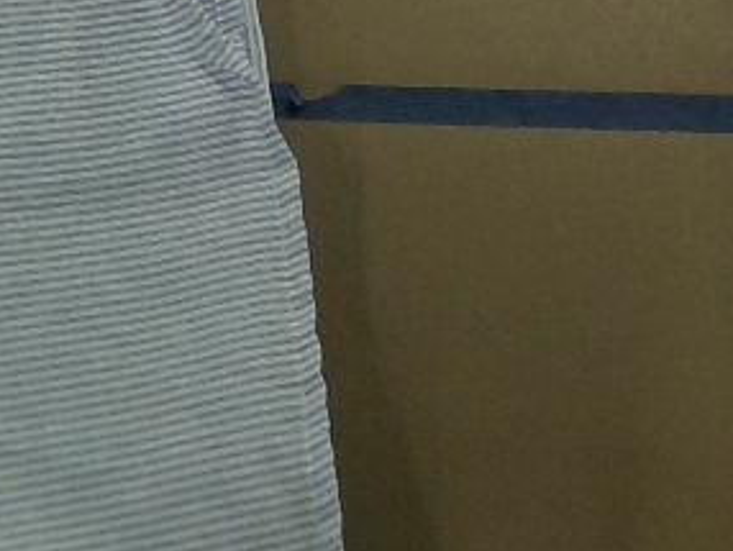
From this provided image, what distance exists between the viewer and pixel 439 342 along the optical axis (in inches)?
11.52

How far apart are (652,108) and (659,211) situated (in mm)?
26

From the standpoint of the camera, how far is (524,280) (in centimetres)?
29.5

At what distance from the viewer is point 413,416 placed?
0.949 ft

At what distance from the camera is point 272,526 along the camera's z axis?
0.908ft

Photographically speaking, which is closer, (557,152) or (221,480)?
(221,480)

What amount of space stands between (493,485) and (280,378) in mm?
55

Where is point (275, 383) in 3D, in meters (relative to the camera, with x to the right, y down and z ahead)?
(-0.022, 0.026, 0.286)

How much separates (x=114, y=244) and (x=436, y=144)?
3.34 inches

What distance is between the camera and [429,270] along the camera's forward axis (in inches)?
11.64

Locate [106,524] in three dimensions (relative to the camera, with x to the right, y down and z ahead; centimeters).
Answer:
(-6.1, 5.8, 27.7)

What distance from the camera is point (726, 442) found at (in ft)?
0.950

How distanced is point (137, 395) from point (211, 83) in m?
0.080

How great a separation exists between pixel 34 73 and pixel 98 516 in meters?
0.113

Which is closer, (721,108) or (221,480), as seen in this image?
(221,480)

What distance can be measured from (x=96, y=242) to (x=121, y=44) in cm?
5.3

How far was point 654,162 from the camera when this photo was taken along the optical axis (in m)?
0.301

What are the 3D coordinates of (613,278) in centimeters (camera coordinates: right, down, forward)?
(5.9, 0.0, 29.6)

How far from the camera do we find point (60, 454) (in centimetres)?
28.3

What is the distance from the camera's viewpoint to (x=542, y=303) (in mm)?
295
